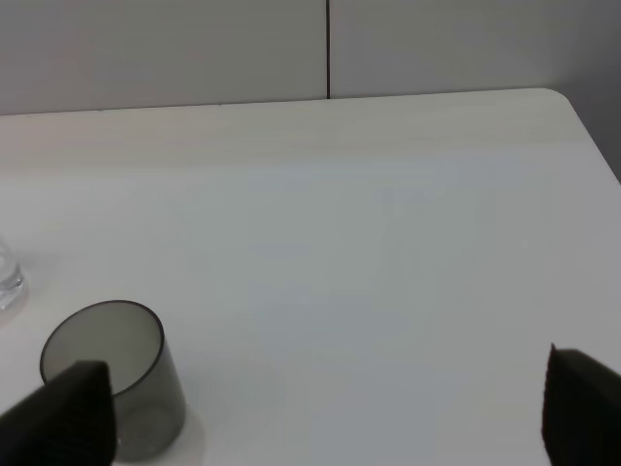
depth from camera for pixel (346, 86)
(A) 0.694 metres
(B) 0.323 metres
(A) 0.694 metres
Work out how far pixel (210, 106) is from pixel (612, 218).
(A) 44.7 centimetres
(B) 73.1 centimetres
(A) 44.7 centimetres
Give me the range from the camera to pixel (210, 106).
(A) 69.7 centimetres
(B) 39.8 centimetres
(A) 69.7 centimetres
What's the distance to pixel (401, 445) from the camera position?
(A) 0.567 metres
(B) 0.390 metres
(B) 0.390 metres
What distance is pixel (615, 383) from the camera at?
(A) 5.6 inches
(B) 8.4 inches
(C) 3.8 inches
(C) 3.8 inches
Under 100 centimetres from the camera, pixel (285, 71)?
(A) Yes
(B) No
(A) Yes
